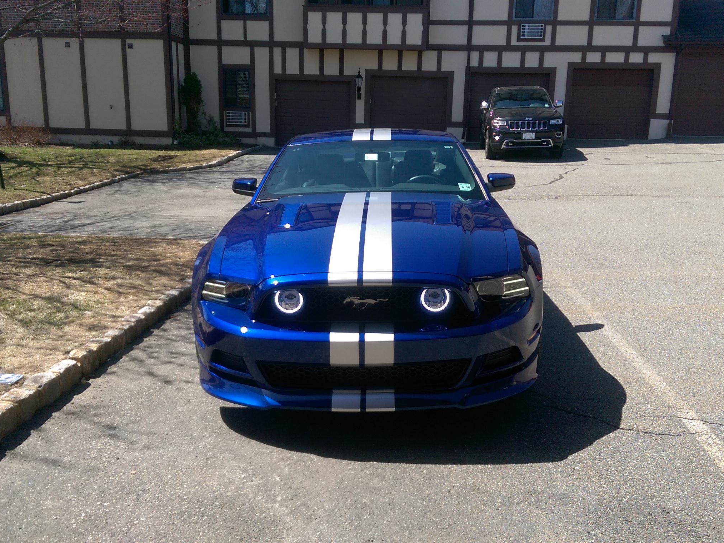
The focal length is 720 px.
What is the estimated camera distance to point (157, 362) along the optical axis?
4920 millimetres

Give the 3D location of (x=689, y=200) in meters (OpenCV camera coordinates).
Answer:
(5.42, -1.18, 11.83)

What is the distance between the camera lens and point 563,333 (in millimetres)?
5384

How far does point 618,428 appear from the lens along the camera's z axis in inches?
152

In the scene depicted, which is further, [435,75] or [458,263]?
[435,75]

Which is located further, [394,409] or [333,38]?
[333,38]

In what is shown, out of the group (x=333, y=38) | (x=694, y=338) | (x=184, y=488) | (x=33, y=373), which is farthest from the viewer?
(x=333, y=38)

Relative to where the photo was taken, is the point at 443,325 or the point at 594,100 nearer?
the point at 443,325

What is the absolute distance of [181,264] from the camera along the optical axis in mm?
7381

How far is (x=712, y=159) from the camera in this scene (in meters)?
17.6

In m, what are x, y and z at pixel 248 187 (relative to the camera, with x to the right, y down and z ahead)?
(-0.90, -0.66, 5.66)

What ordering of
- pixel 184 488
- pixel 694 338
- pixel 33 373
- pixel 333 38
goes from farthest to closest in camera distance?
pixel 333 38, pixel 694 338, pixel 33 373, pixel 184 488

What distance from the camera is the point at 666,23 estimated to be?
75.5 feet

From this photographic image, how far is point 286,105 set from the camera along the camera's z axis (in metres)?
24.0

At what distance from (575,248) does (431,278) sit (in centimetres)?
528

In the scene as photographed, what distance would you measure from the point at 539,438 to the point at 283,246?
67.8 inches

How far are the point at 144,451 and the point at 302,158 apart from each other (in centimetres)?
270

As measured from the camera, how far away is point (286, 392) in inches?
144

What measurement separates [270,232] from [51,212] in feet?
27.3

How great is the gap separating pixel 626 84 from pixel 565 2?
11.2 ft

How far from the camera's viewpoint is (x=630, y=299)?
629cm

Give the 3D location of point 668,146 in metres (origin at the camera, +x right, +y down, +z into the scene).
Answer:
(9.02, -3.67, 21.04)

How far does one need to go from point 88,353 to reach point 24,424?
772mm
